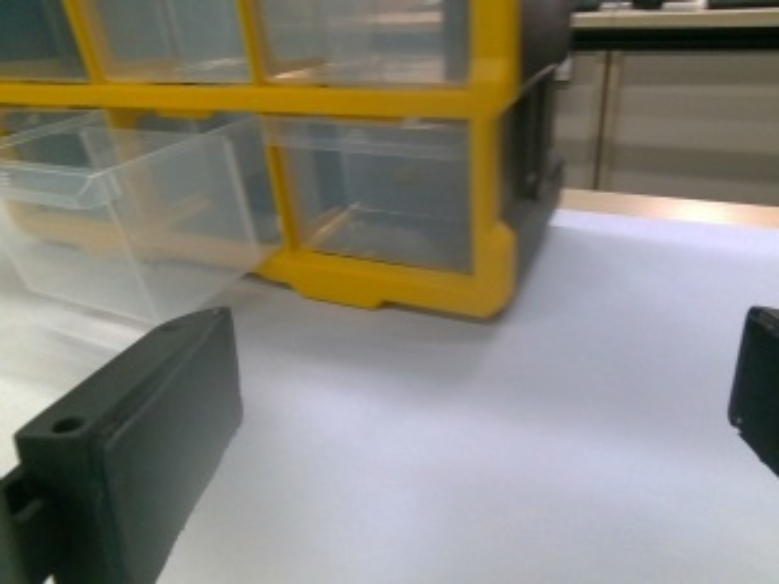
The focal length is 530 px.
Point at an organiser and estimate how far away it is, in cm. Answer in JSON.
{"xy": [113, 203], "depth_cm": 21.7}
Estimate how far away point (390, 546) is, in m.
0.174
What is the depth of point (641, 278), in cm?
31.3
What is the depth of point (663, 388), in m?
0.231
